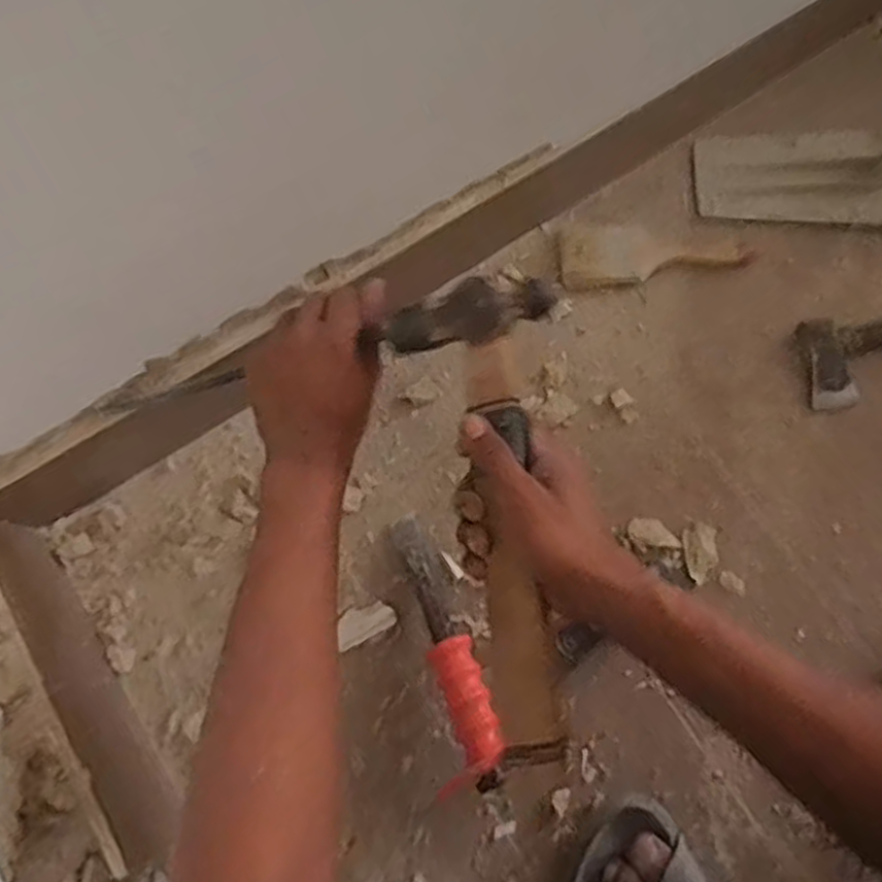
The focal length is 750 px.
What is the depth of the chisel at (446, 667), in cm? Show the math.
Opposite edges: (408, 520), (494, 786)
True size: about 21.0 cm
Size in the image = sqrt((494 - 408)^2 + (786 - 520)^2) = 280 px
Distance from the camera = focal length * true size / size in the image = 750 * 21.0 / 280 = 56.2 cm
